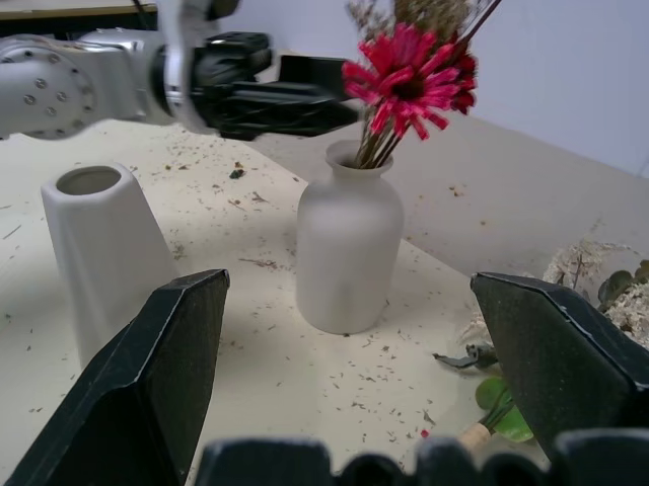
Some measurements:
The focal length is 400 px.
distance from camera to the point at x=297, y=343 - 309 mm
the point at x=210, y=257 camera depth - 375 mm
measured distance the point at x=64, y=105 to the point at x=297, y=343 - 224 mm
sensor-to-point at x=405, y=379 distance - 292 mm
the point at x=210, y=257 distance from the point at x=133, y=289 - 153 mm
the point at x=64, y=105 z distance from camera - 242 mm
